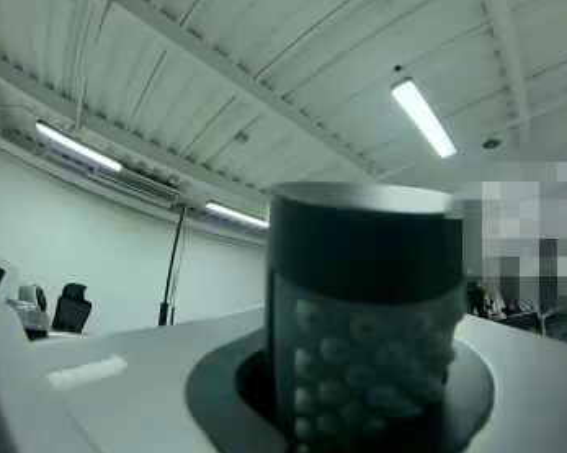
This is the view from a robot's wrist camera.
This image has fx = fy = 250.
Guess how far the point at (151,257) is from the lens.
Close to 416.6cm.
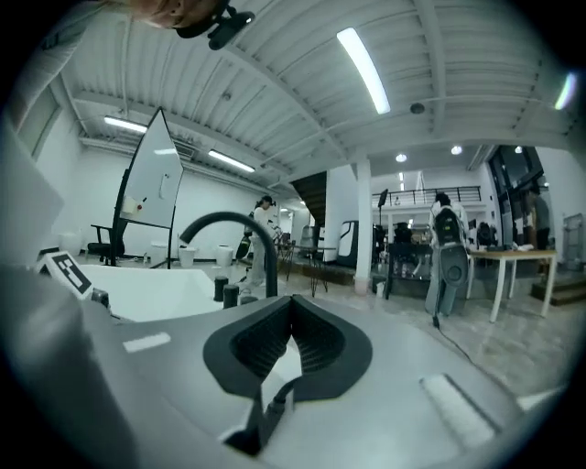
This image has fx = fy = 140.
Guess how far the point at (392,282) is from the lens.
Close to 194.1cm.
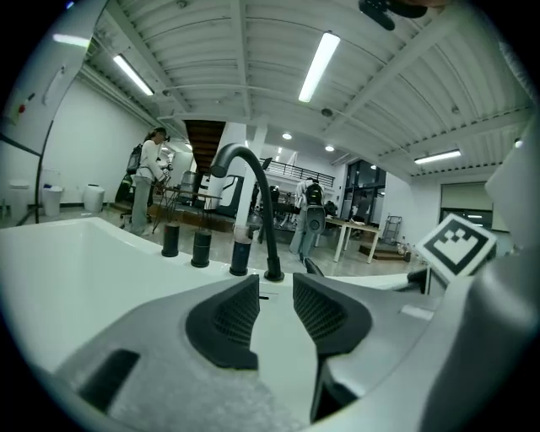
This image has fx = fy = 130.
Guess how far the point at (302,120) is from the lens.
Close to 252.6cm.
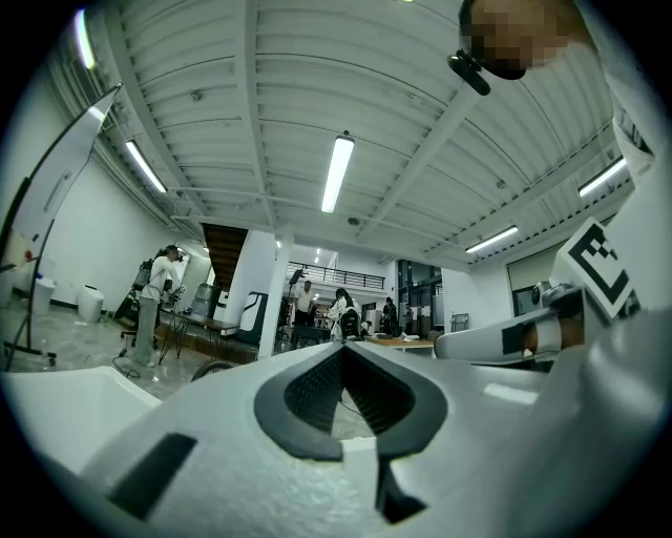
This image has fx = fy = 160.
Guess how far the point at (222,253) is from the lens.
Close to 364.8cm.
